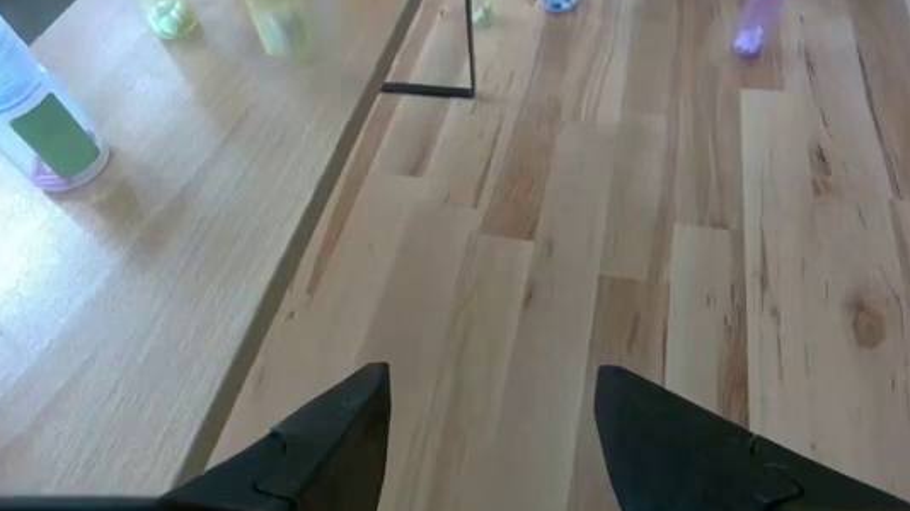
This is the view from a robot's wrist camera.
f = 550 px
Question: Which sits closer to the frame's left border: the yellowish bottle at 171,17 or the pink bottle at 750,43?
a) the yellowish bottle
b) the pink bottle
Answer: a)

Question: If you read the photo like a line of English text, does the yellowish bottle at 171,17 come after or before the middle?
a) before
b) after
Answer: a)

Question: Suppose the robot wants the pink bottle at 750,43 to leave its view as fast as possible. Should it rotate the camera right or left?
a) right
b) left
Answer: b)

